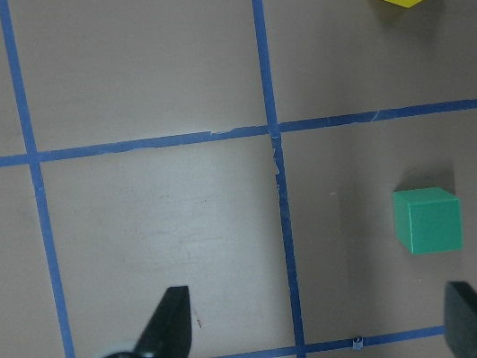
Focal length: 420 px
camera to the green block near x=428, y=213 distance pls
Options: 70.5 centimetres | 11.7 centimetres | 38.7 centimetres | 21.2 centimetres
38.7 centimetres
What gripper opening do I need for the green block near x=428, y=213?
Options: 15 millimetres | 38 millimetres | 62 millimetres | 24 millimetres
62 millimetres
